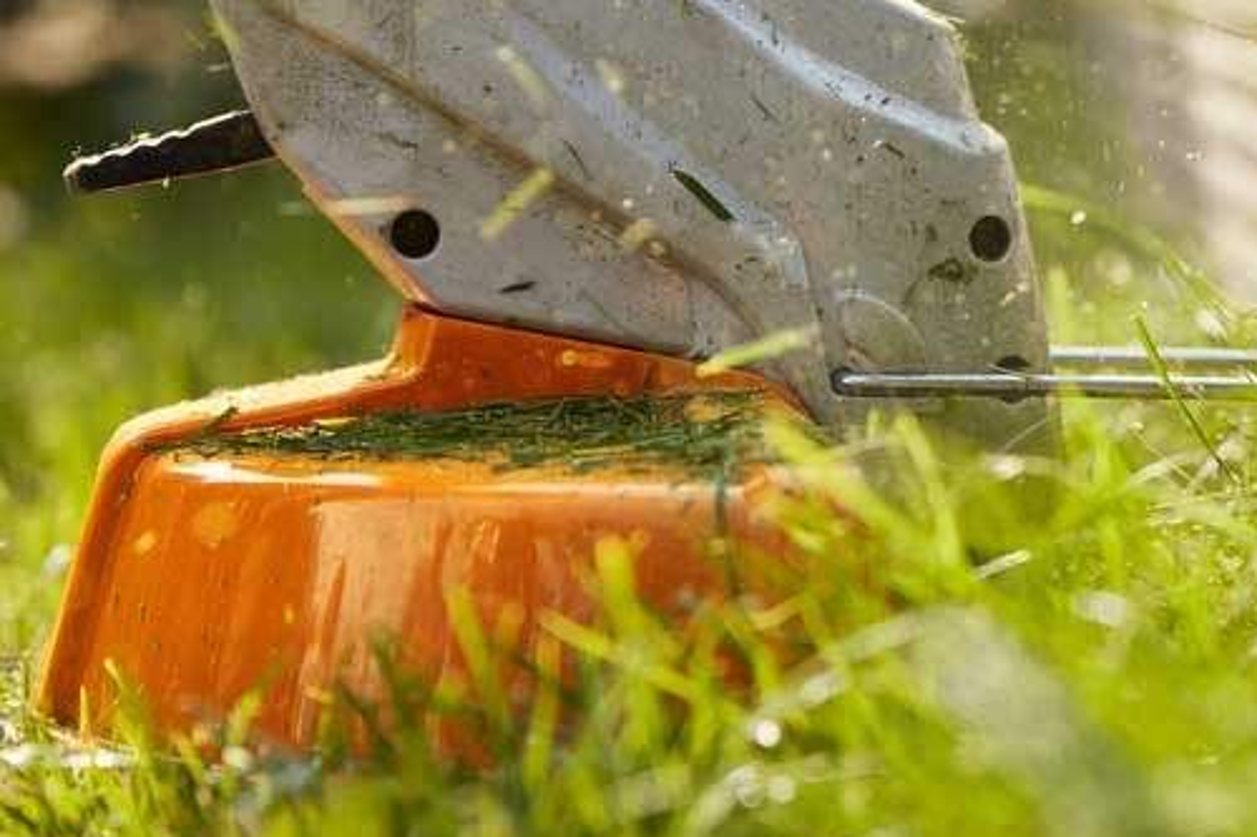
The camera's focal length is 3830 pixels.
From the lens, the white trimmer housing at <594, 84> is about 76.0 centimetres away.
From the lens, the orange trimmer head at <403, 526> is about 68.3 centimetres away.
